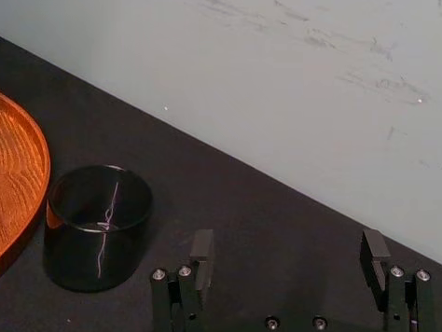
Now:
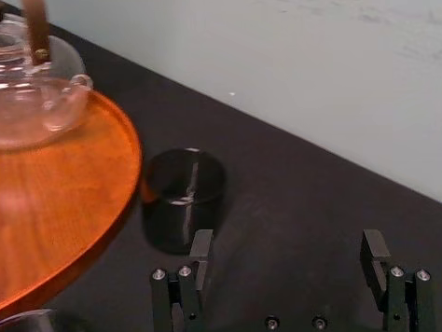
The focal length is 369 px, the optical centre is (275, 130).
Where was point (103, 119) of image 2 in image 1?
[5, 127]
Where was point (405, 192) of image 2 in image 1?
[341, 220]
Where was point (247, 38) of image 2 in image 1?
[186, 50]
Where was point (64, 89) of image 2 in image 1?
out of view
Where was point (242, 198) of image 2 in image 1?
[170, 224]
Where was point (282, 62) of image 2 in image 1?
[221, 78]
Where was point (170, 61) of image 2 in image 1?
[96, 67]
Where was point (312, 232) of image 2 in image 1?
[246, 263]
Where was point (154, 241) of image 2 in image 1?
[57, 276]
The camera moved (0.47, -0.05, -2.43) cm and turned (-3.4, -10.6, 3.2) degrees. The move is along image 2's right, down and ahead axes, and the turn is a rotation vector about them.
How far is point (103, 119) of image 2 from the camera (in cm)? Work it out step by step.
In image 1: (5, 127)
Lens distortion: small
Without the rotation = (5, 127) rotated by (3.4, 10.6, -3.2) degrees = (98, 118)
Shift in x = 98 - 103 = -5 px, too small to triangulate
Estimated depth ~ 41.5 cm
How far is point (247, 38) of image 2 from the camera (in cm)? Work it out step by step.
In image 1: (186, 50)
Lens distortion: small
Without the rotation = (186, 50) rotated by (3.4, 10.6, -3.2) degrees = (250, 32)
Shift in y = 32 - 38 = -6 px, too small to triangulate
Estimated depth ~ 44.7 cm
